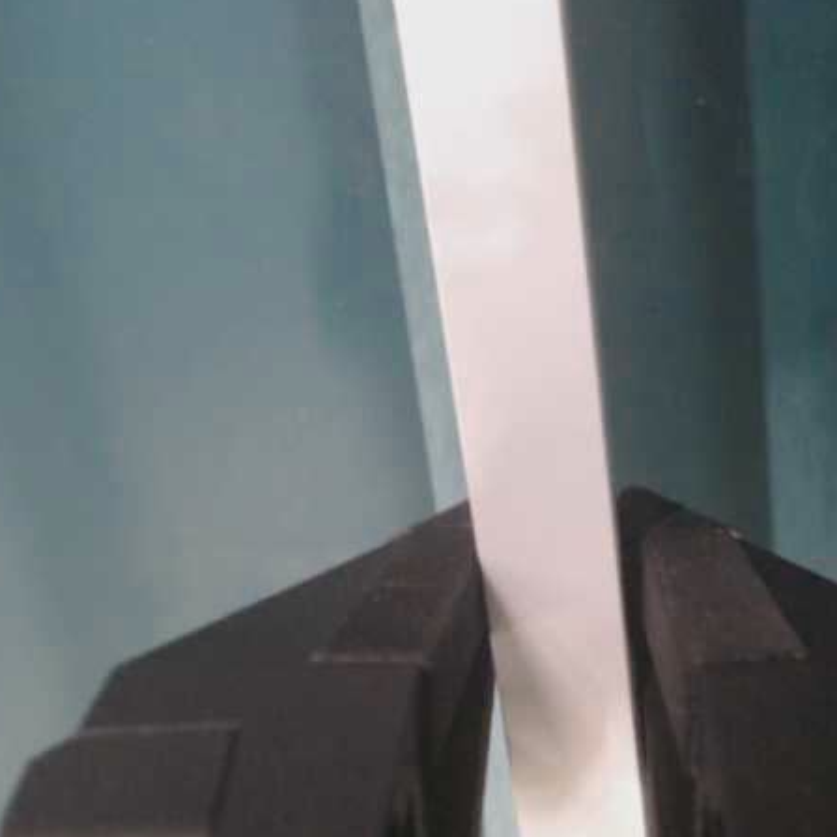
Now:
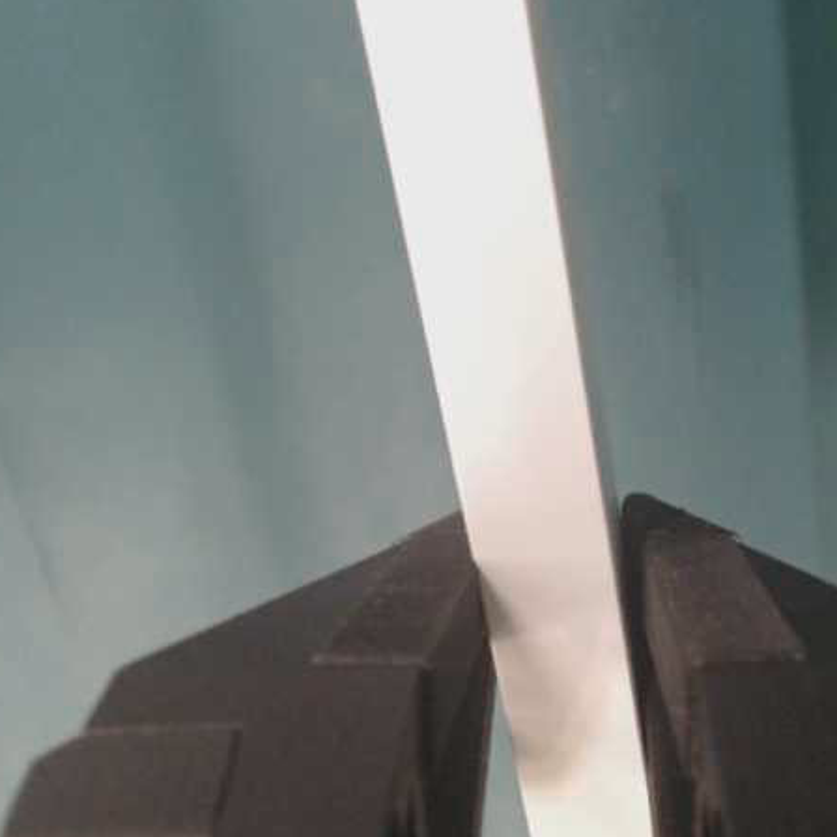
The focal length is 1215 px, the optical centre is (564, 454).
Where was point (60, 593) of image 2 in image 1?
out of view
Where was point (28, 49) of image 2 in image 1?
out of view
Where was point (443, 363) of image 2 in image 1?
moved
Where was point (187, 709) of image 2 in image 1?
on the gripper
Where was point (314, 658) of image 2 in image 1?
on the gripper
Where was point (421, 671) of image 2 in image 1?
on the gripper
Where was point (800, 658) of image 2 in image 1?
on the gripper
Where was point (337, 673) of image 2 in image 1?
on the gripper
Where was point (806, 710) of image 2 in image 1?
on the gripper
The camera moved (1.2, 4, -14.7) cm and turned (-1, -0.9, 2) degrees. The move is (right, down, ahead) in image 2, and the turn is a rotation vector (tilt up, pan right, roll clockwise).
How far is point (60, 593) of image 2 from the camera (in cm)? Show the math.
Same point in image 1: out of view, so can't triangulate
Depth ≈ 38.3 cm
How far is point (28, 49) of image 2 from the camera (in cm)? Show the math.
Same point in image 1: out of view, so can't triangulate
Depth ≈ 31.8 cm
